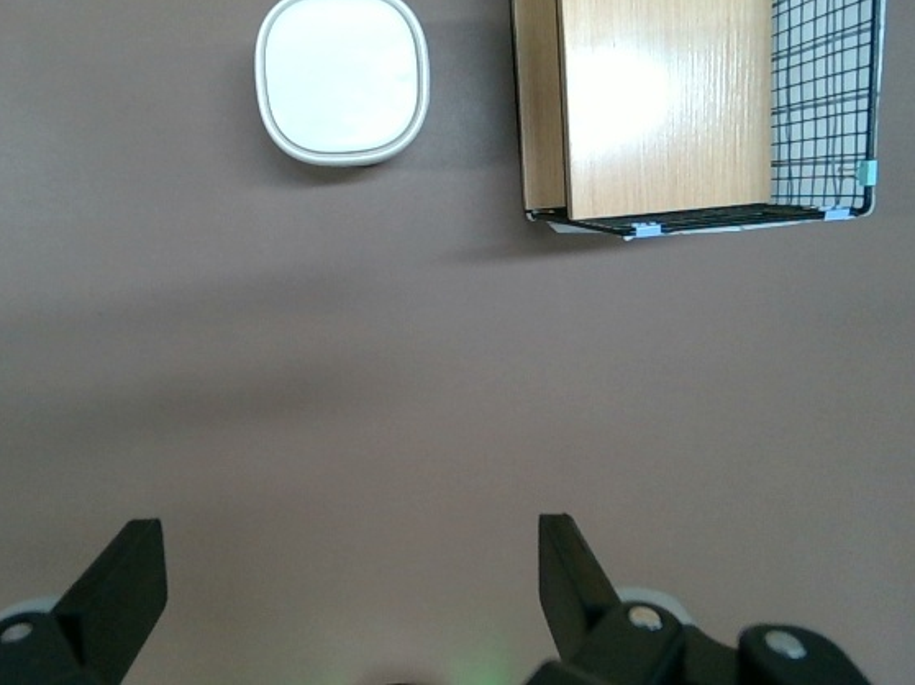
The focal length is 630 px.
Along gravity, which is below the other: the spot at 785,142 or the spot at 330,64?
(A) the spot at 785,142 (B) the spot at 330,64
B
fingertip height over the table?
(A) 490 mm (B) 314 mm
A
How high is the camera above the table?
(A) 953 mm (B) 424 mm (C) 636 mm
C
